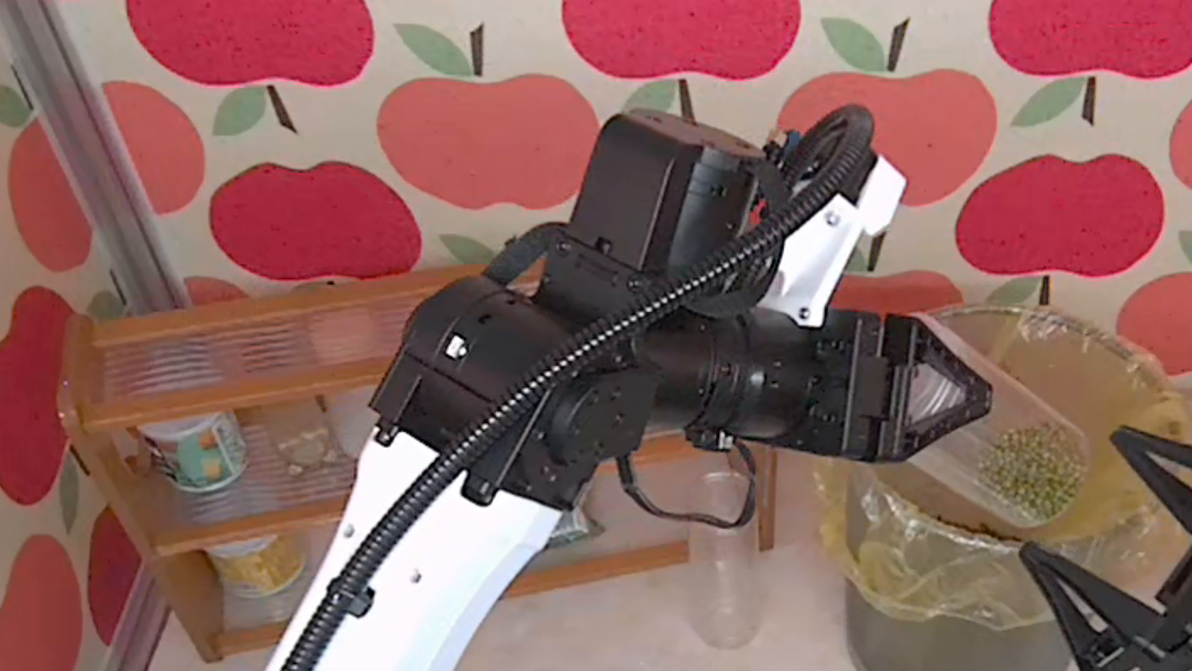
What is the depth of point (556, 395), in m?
0.434
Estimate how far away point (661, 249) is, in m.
0.471
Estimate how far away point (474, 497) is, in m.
0.436
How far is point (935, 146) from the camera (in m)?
1.071
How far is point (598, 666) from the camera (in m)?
1.038
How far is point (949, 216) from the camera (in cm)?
113.1
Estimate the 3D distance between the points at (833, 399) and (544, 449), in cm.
15.4
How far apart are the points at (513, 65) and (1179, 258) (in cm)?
62.5
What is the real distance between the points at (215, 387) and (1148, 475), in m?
0.600
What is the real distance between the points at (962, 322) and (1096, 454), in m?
0.273
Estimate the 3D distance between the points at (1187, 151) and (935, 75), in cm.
23.3
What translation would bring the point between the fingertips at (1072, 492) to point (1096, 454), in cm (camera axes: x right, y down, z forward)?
1.3, -2.0, 0.1
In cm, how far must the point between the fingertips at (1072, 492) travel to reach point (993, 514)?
4.3
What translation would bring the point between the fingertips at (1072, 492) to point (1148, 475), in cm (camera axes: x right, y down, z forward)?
4.9, -1.0, 2.5
